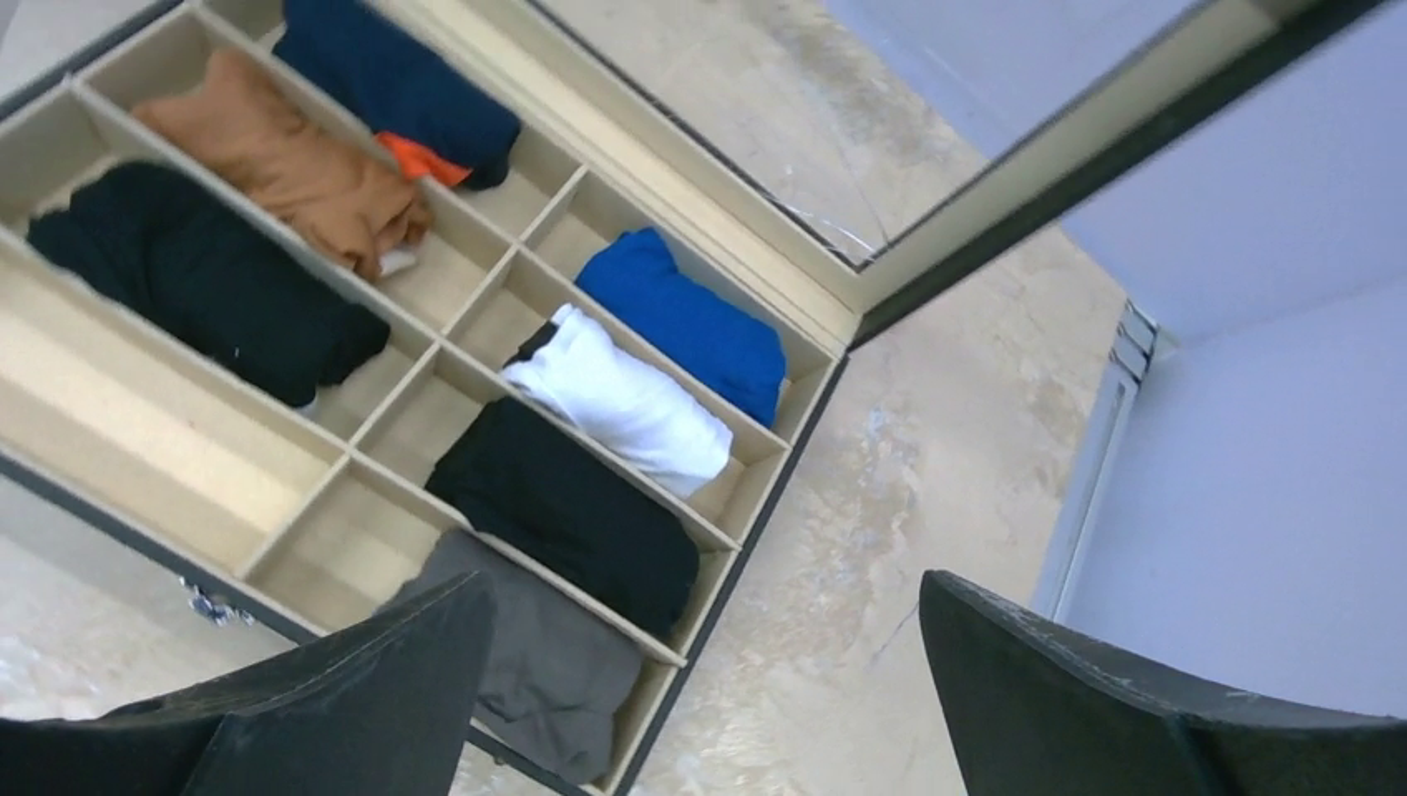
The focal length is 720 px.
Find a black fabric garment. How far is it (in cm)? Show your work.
Pixel: (163, 249)
Endpoints: (175, 336), (247, 222)
Apparent span = √((247 - 175)² + (336 - 222)²) = 135 px
Real span ≈ 5.2 cm
Distance = focal length × real span / apparent span = 720 × 5.2 / 135 = 27.7 cm
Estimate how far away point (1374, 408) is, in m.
0.43
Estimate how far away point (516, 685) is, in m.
0.28
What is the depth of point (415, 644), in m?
0.10
